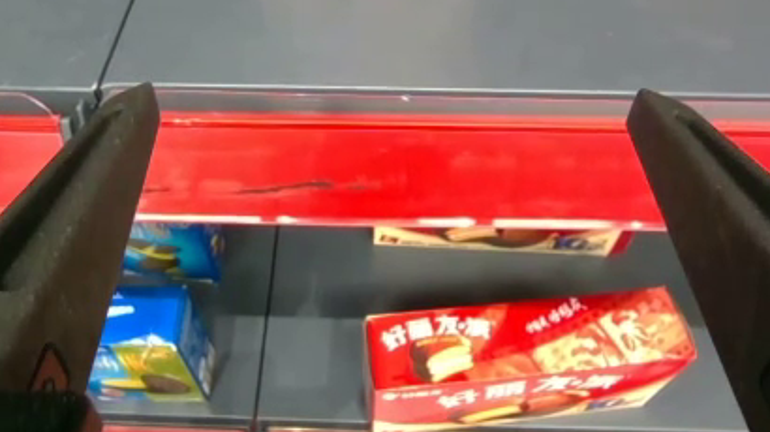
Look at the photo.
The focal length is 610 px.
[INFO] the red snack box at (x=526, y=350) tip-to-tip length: 25.0 cm
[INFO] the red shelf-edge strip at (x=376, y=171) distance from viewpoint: 21.9 cm
